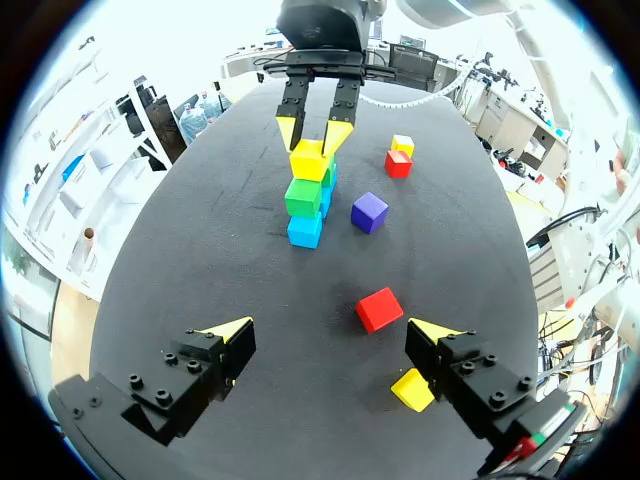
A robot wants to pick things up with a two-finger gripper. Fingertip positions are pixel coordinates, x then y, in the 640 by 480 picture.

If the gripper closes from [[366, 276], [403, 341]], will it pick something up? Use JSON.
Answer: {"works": true}

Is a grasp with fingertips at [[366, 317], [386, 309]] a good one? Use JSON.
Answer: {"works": false, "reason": "too_narrow"}

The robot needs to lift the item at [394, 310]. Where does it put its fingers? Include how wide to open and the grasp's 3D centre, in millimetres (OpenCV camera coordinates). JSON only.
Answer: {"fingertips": [[352, 326], [398, 300]], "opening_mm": 54, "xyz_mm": [45, 67, 192]}

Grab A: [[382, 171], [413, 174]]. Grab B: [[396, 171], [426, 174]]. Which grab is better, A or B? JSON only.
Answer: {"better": "A", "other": "finger_hits_object"}

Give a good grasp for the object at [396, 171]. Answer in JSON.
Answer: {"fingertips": [[382, 155], [408, 182]]}

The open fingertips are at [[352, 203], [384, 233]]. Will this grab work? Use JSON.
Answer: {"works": true}

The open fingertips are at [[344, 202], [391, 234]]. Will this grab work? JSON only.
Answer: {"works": false, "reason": "blocked"}

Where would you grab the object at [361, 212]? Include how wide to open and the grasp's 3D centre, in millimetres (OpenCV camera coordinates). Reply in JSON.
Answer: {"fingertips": [[358, 242], [393, 209]], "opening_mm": 69, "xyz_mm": [57, -23, 244]}

